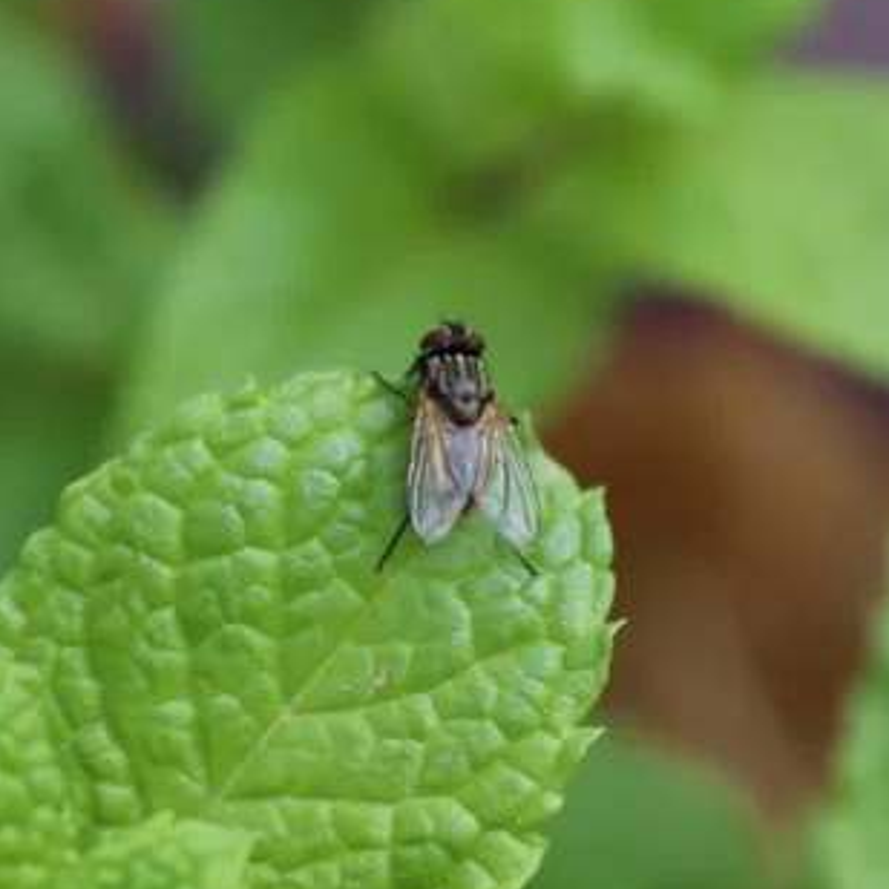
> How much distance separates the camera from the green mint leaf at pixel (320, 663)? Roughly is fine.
4 in.
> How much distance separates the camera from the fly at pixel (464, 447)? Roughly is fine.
4 in.
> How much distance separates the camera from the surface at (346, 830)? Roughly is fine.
4 in.
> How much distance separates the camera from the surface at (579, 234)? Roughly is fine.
5 in.
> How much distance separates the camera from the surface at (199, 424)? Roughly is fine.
4 in.
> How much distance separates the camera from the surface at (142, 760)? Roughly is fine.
4 in.
